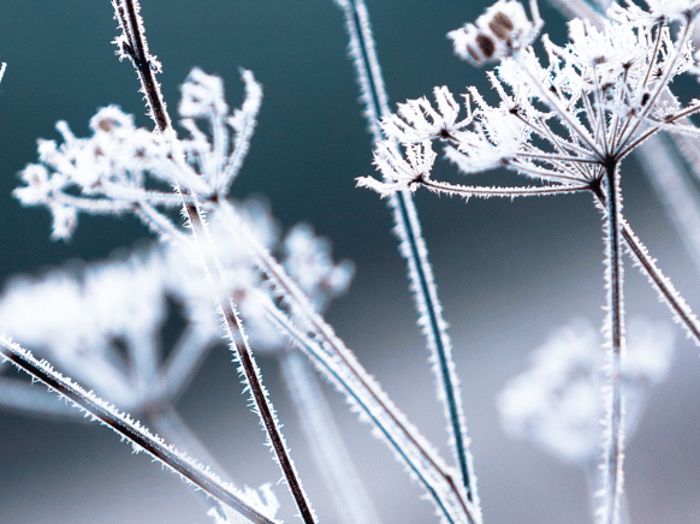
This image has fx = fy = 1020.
the dried flower head at (497, 33) camera distance: 5in
